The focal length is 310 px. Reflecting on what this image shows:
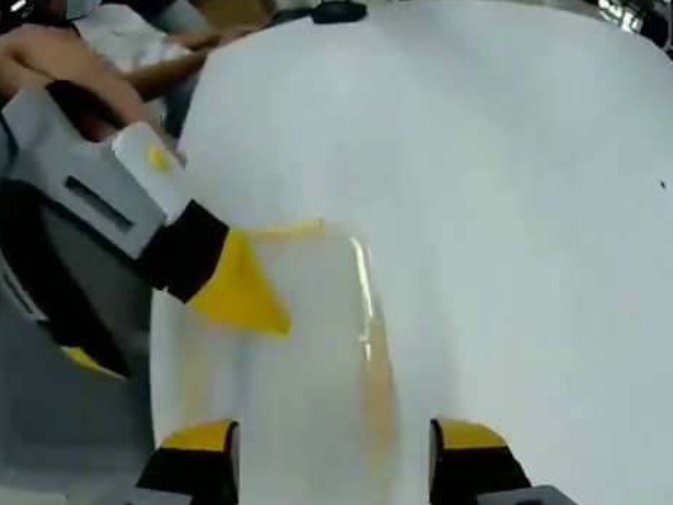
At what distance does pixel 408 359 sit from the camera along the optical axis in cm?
20.2

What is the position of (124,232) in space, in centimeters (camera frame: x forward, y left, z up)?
(7.3, 6.0, 0.7)

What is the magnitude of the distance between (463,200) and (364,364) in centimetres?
15.6

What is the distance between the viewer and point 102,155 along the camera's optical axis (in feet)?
0.200

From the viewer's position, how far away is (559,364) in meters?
0.175

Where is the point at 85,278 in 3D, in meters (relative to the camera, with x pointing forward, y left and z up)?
(0.234, 0.250, -0.020)

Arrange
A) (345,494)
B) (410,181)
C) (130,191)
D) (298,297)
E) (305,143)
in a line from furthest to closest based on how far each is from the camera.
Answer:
1. (305,143)
2. (410,181)
3. (298,297)
4. (345,494)
5. (130,191)

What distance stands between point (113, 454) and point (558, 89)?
629mm

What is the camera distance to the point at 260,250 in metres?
0.263

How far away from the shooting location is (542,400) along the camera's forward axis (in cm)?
16.7

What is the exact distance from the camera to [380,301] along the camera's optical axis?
0.224 metres

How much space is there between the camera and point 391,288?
226 millimetres

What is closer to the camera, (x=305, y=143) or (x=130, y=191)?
(x=130, y=191)

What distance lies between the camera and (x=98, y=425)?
0.586 ft

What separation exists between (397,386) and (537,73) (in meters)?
0.425

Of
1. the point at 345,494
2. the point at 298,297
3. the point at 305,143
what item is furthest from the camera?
the point at 305,143

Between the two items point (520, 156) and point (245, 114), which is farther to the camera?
point (245, 114)

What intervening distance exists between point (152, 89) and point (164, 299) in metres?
0.626

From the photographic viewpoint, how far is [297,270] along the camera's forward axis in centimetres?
24.8

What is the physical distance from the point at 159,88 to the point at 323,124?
0.580m

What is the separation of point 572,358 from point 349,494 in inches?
7.59

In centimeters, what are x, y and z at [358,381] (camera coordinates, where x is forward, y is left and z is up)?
(20.2, -1.6, -9.0)

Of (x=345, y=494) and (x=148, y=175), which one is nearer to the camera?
(x=148, y=175)
